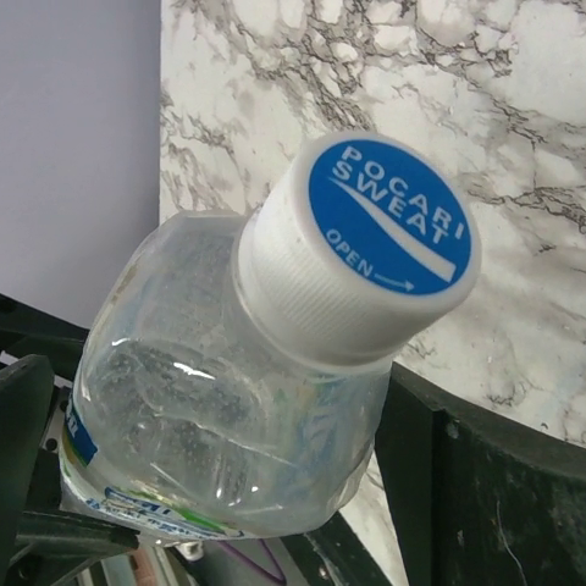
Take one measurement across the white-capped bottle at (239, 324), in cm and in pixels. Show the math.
Actual size ≈ 6.2 cm
Opposite edges: (130, 261), (381, 406)
Size in pixels = sqrt((381 - 130)^2 + (406 - 261)^2) = 290 px
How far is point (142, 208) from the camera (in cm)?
72.8
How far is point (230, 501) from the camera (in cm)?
10.3
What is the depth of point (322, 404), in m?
0.102
